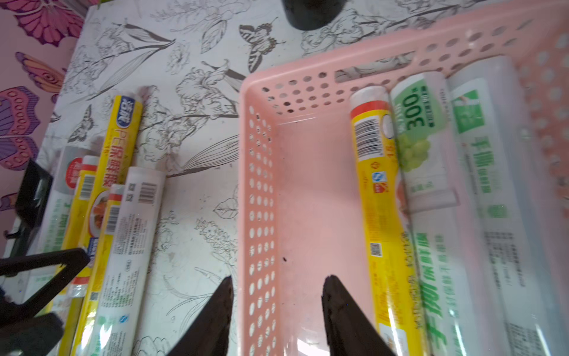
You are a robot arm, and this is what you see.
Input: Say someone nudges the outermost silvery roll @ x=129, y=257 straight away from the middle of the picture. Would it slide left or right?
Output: Left.
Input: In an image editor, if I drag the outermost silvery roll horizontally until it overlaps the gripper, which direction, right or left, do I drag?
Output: Right.
